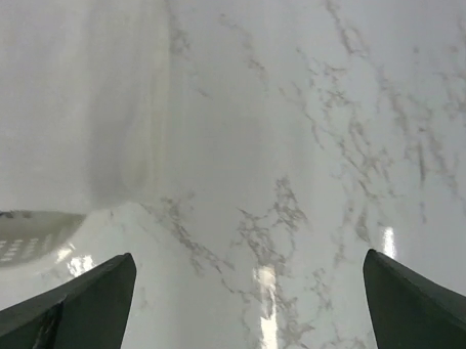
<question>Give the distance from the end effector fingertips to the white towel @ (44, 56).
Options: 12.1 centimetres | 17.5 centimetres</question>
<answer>17.5 centimetres</answer>
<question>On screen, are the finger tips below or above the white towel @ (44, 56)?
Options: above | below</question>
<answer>below</answer>
